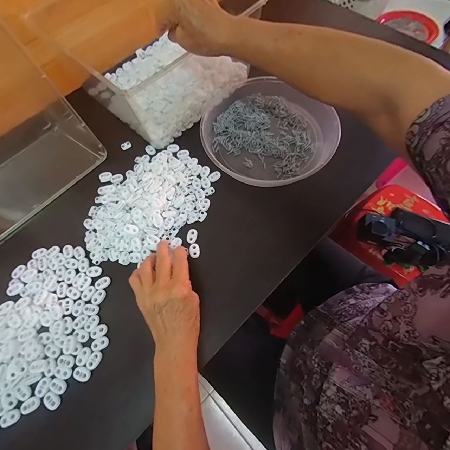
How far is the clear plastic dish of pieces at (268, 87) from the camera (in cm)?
43.6
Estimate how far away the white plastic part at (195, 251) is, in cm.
37.1
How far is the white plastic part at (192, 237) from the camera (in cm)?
37.8
